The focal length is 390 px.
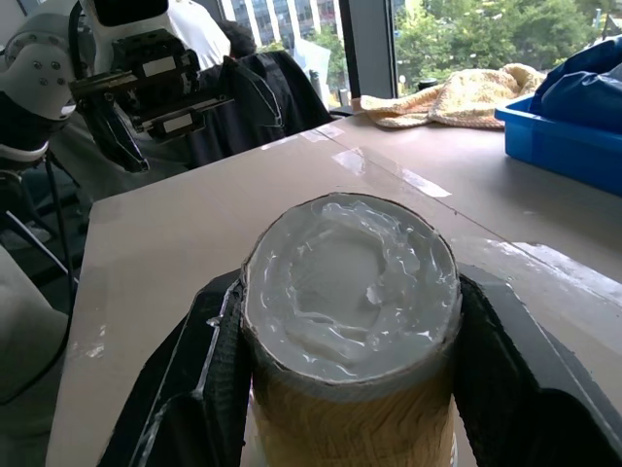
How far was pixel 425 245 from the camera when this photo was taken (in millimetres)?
85

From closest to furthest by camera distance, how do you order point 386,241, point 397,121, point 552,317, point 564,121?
point 386,241 → point 552,317 → point 564,121 → point 397,121

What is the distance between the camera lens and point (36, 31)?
0.28 m

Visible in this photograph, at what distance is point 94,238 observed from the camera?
0.51m

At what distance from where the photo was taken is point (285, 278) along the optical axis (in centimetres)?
8.5

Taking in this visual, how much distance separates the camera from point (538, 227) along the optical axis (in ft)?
1.10

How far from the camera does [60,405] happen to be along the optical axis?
0.28 meters

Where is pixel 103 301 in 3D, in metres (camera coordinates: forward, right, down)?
(0.378, -0.200, 0.067)

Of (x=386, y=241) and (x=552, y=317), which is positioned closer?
(x=386, y=241)

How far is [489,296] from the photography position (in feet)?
0.24

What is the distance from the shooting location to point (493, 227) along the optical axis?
0.35 meters

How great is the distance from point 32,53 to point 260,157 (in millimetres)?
388

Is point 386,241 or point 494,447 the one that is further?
point 386,241

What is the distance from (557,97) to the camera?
377 millimetres

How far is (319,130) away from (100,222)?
0.38 m

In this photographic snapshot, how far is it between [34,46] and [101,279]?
9.13 inches

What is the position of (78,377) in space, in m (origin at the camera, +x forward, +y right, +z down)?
(0.298, -0.179, 0.112)

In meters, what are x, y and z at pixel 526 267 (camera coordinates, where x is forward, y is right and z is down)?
(0.299, 0.172, 0.026)

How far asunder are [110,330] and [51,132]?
0.582ft

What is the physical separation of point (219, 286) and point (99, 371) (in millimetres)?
276

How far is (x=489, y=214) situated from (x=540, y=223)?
0.04 m

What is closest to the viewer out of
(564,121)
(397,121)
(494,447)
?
(494,447)

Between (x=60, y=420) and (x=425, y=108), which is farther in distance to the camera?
(x=425, y=108)
